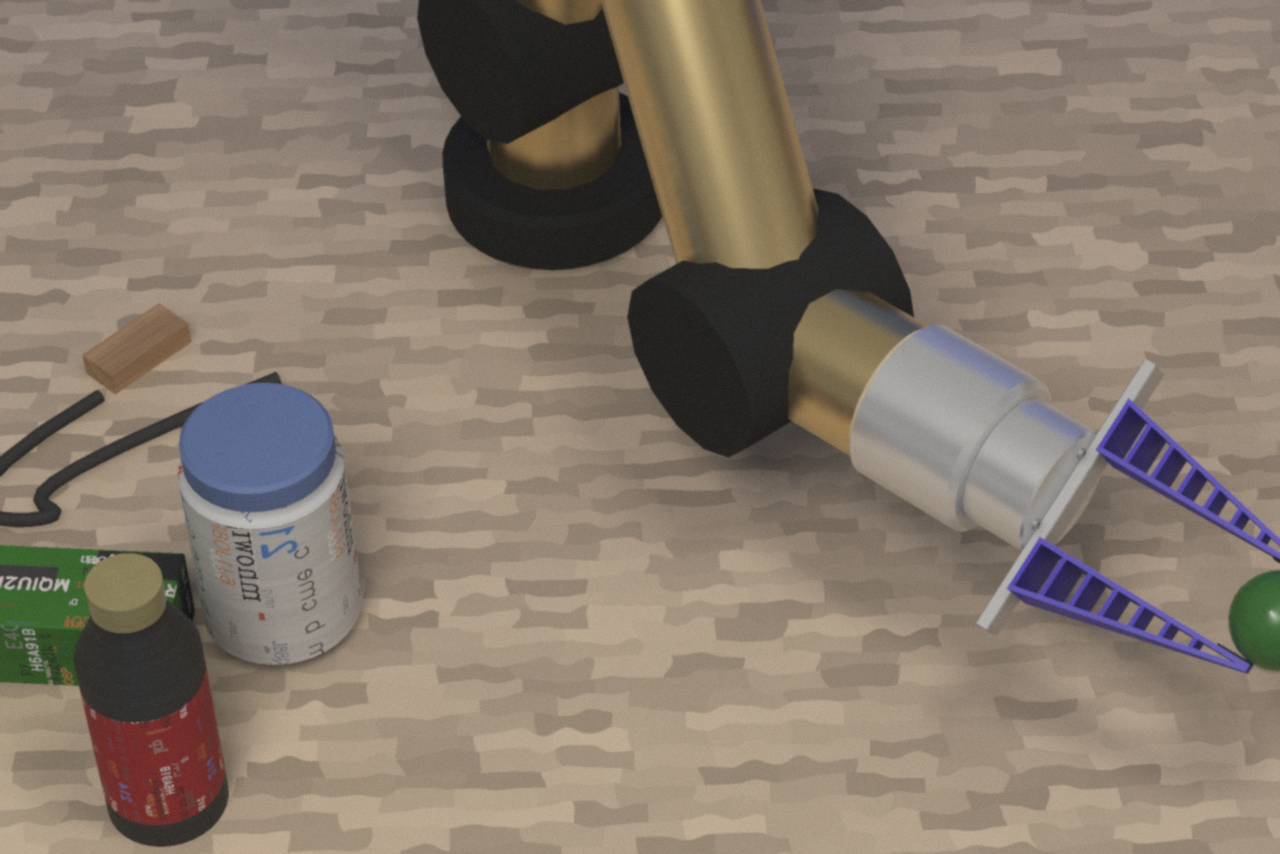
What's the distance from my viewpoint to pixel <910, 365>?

1.33 meters

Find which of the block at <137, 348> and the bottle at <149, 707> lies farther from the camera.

the block

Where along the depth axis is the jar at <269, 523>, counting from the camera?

1.34 meters

